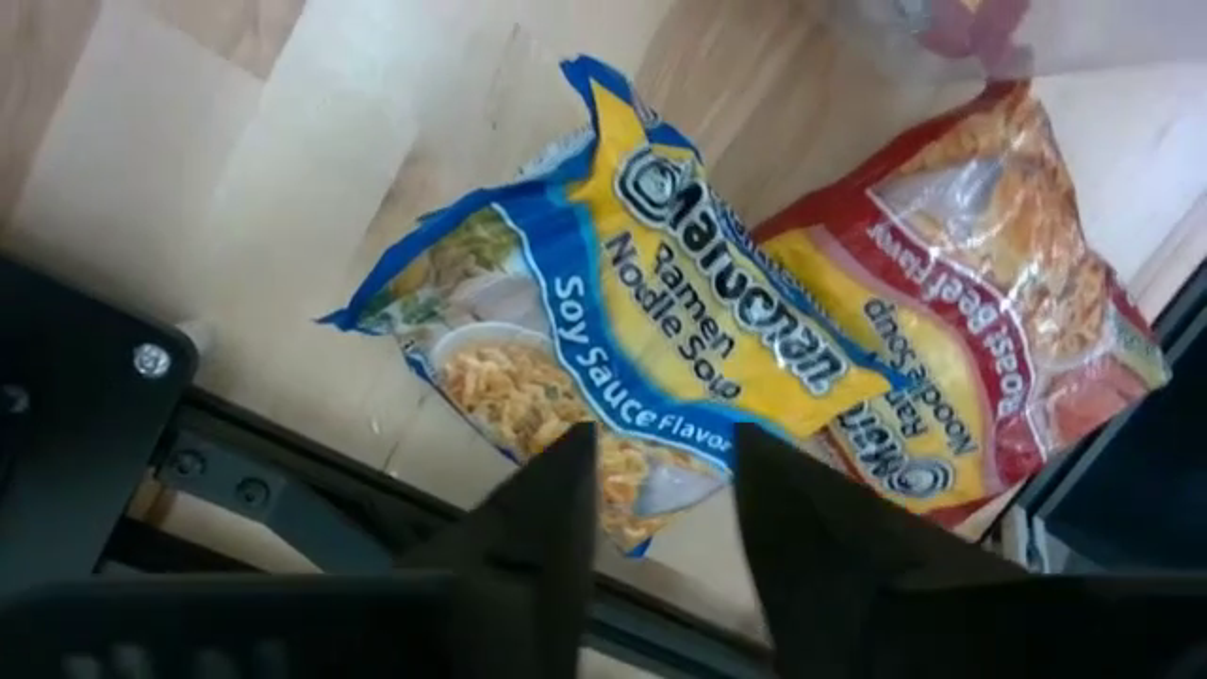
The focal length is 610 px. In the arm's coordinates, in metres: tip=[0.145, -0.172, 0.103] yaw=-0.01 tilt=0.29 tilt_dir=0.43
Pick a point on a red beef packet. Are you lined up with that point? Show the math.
Red beef packet: at (962, 359)
Where the gripper would land: (607, 385)
Gap right in the picture ≈ 0.097 m
Gap up in the picture ≈ 0.002 m
Picture right, in the arm's axes = (cos(yaw), sin(yaw)) = (cos(-0.01), sin(-0.01)) = (1.000, -0.010)
Picture up, in the arm's axes = (-sin(yaw), cos(yaw)) = (0.010, 1.000)
Move = gap right × picture right + gap up × picture up = 0.097 × (1.000, -0.010) + 0.002 × (0.010, 1.000) = (0.097, 0.001) m
New position = tip + move = (0.145, -0.172) + (0.097, 0.001) = (0.242, -0.171) m
Distance to move = √(0.097² + 0.001²) = 0.097 m
Lined up (within 0.02 m)? 0.097 ≥ 0.02, so no
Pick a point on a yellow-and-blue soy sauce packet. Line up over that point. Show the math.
Yellow-and-blue soy sauce packet: at (604, 349)
Where the gripper would land: (607, 385)
Gap right in the picture ≈ -0.001 m
Gap up in the picture ≈ 0.009 m
Picture right, in the arm's axes = (cos(yaw), sin(yaw)) = (cos(-0.01), sin(-0.01)) = (1.000, -0.010)
Picture up, in the arm's axes = (-sin(yaw), cos(yaw)) = (0.010, 1.000)
Move = gap right × picture right + gap up × picture up = -0.001 × (1.000, -0.010) + 0.009 × (0.010, 1.000) = (-0.001, 0.009) m
New position = tip + move = (0.145, -0.172) + (-0.001, 0.009) = (0.144, -0.163) m
Distance to move = √((-0.001)² + 0.009²) = 0.009 m
Lined up already (within 0.02 m)? 0.009 < 0.02, so yes
